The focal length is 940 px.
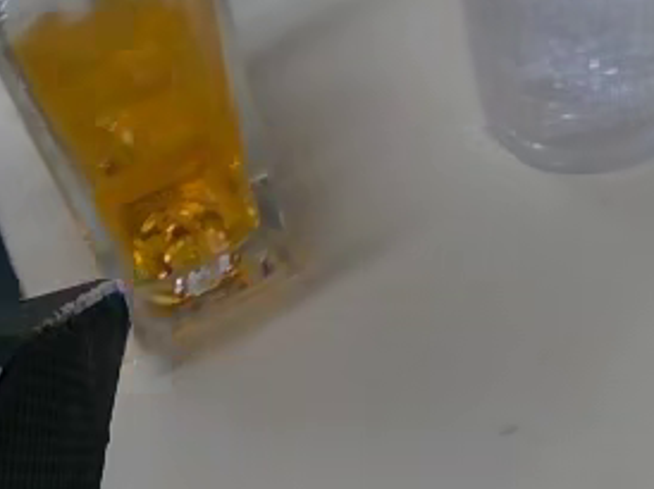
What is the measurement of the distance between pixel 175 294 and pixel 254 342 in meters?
0.029

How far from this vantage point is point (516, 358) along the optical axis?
25.2 cm

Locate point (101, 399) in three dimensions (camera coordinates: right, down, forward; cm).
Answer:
(-2.3, 1.6, 9.7)

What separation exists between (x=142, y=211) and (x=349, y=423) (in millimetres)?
78

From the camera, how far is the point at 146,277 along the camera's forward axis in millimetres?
256

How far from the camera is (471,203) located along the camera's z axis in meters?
0.292

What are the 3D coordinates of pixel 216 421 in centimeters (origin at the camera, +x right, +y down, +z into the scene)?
(-3.1, 4.9, 26.3)

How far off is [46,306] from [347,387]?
17.2 centimetres

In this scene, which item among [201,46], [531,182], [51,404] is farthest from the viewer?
[531,182]

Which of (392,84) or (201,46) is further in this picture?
(392,84)

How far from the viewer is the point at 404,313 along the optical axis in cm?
27.1

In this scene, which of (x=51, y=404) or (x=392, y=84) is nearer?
(x=51, y=404)

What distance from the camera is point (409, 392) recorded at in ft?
0.833

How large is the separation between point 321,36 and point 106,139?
0.152m

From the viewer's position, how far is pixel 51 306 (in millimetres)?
94

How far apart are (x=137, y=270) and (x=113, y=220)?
0.061ft

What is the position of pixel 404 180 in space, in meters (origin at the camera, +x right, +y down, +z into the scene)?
(0.025, -0.021, 0.304)

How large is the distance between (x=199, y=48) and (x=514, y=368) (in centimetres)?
11.6

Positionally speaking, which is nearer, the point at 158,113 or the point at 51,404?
the point at 51,404

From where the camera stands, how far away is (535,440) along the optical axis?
235mm

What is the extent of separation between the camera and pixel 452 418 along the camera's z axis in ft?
0.804

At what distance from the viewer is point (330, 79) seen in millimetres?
343

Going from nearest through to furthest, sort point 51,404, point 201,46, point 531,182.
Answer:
point 51,404
point 201,46
point 531,182
